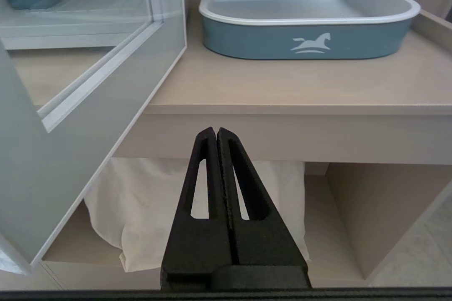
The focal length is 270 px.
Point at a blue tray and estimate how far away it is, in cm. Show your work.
Location: (306, 38)
Opposite edges: (202, 29), (408, 29)
Size in pixels = 408 - 202 = 206 px
Actual size ~ 31.0 cm
Distance from the camera = focal length * actual size / size in pixels = 270 * 31.0 / 206 = 40.6 cm
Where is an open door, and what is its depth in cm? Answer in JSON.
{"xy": [8, 146], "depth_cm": 14.5}
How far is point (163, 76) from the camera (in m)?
0.37
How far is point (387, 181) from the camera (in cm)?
56.3
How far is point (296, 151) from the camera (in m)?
0.39
